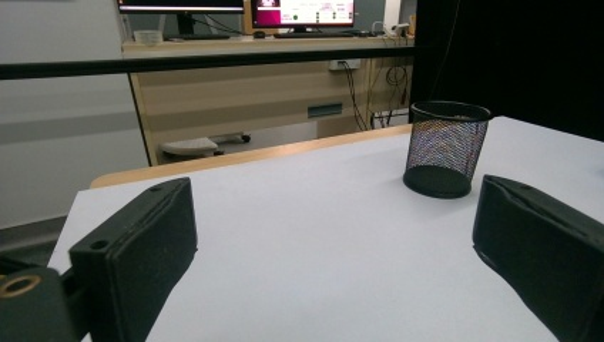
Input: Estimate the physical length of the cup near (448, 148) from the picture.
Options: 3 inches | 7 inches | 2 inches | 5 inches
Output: 5 inches
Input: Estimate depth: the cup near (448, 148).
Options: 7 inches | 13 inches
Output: 13 inches
